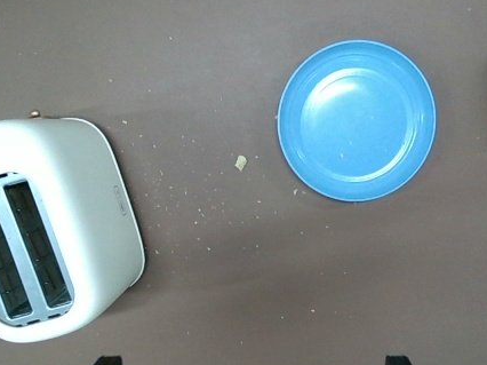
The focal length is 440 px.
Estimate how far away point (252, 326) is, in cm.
61.7
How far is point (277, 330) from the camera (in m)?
0.618
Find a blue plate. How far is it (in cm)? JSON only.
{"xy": [357, 105], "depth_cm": 56.4}
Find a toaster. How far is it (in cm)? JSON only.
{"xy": [30, 195], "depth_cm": 44.9}
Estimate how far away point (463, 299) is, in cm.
61.5
